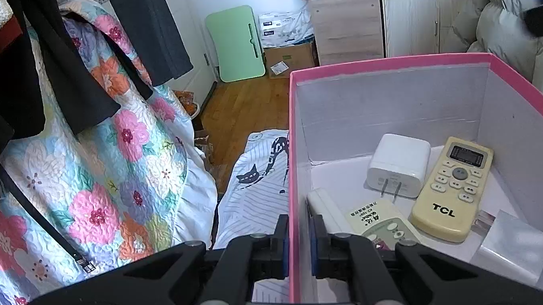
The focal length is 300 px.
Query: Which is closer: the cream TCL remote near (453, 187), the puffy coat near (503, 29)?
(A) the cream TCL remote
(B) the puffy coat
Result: (A)
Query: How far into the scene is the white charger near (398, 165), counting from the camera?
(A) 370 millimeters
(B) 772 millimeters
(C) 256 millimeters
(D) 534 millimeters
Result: (C)
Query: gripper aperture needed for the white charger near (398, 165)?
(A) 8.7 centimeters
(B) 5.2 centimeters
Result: (B)
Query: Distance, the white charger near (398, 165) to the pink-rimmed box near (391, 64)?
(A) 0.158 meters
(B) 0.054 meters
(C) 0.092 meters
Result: (C)
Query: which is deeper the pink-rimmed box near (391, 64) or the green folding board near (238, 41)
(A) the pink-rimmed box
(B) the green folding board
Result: (B)
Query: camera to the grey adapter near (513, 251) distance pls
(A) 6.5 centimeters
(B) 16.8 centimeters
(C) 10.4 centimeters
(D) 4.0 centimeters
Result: (B)
